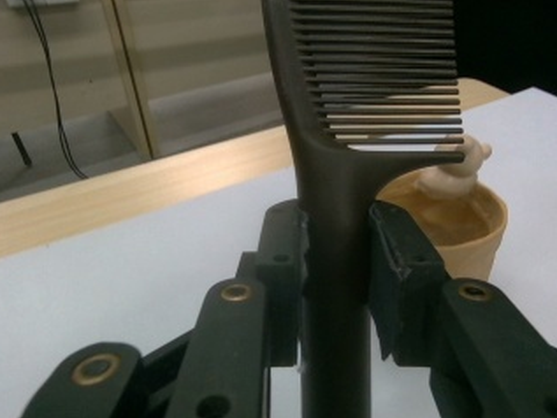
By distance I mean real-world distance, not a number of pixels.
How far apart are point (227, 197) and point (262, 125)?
59.15 inches

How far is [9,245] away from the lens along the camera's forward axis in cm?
31.2

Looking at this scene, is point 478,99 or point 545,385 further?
point 478,99

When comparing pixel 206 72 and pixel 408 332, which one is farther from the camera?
pixel 206 72

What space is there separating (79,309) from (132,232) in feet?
0.227

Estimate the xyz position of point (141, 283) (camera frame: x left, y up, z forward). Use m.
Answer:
(0.091, -0.050, 0.259)

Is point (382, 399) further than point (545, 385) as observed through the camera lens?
Yes

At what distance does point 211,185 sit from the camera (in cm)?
37.1

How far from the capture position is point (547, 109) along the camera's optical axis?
45.8cm

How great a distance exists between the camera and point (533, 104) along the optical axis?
46.8cm

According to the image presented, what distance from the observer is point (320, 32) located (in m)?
0.094

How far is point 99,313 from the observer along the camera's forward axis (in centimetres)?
24.1

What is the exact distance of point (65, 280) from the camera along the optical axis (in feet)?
0.853

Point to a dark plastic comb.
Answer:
(345, 130)

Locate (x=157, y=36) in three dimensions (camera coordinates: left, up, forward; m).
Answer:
(0.402, 0.577, 1.287)

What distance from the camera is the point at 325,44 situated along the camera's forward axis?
3.72 inches

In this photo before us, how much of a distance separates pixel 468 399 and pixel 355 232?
42 millimetres

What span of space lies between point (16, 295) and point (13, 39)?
1112 millimetres
